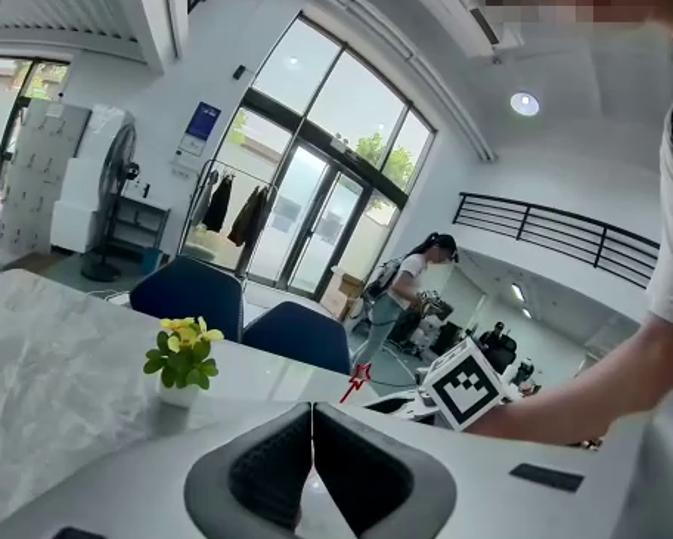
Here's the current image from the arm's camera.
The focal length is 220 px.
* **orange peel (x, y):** No orange peel in view
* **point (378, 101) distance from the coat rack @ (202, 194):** 4.35 m
